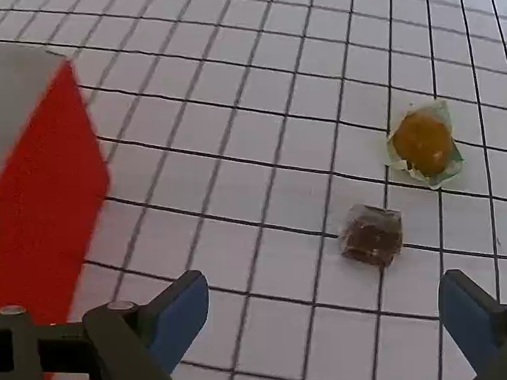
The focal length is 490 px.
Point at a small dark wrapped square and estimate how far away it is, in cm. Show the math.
Pixel: (373, 237)
Opposite edges: (343, 225), (402, 244)
Apparent span = sqrt((402 - 343)**2 + (244 - 225)**2) = 62 px
Actual span ~ 3.6 cm
Depth = focal length * actual span / apparent span = 490 * 3.6 / 62 = 28.5 cm
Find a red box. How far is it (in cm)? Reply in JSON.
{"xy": [34, 197], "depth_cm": 20.4}
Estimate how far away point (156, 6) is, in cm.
42.1
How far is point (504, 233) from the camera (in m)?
0.31
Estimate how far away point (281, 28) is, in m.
0.42
